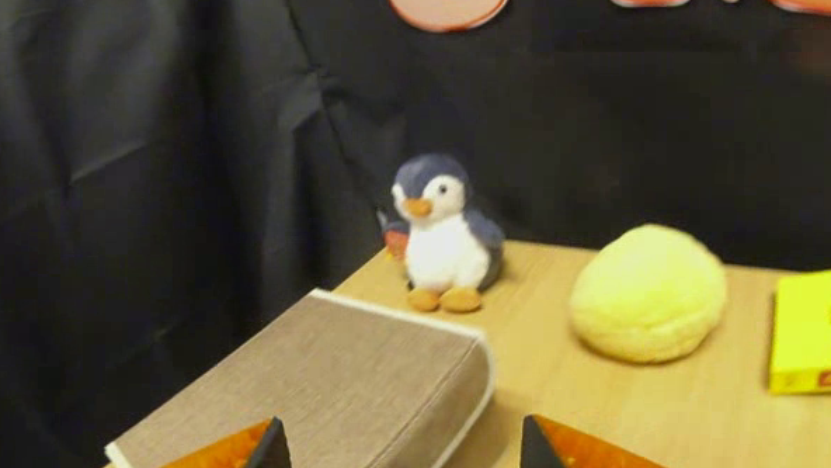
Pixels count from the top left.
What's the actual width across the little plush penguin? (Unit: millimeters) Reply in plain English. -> About 128 mm across.
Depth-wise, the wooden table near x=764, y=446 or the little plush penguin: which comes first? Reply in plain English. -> The wooden table is the nearer one.
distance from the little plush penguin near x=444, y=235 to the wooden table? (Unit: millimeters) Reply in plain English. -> roughly 508 mm
